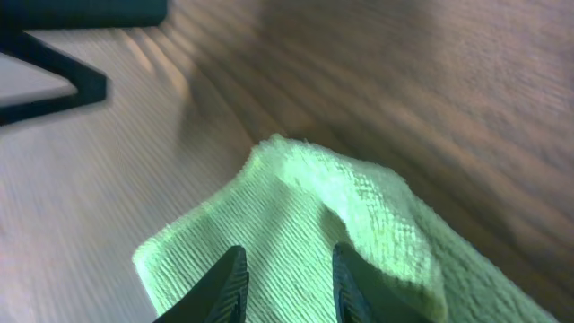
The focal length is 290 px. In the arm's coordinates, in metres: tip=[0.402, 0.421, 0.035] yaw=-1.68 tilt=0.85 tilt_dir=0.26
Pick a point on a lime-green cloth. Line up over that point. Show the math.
Lime-green cloth: at (308, 198)
Where the gripper would land: (314, 267)
Error right in the picture ≈ -0.002 m
Error up in the picture ≈ 0.030 m
Picture right, in the arm's axes = (cos(yaw), sin(yaw)) = (cos(-1.68), sin(-1.68)) = (-0.109, -0.994)
Picture up, in the arm's axes = (-sin(yaw), cos(yaw)) = (0.994, -0.109)
Move = error right × picture right + error up × picture up = -0.002 × (-0.109, -0.994) + 0.030 × (0.994, -0.109) = (0.030, -0.001) m
Goal = tip + move = (0.402, 0.421) + (0.030, -0.001) = (0.432, 0.420) m
Length of the move = √(0.030² + (-0.001)²) = 0.030 m
Lined up before the move (within 0.02 m)? 0.030 ≥ 0.02, so no
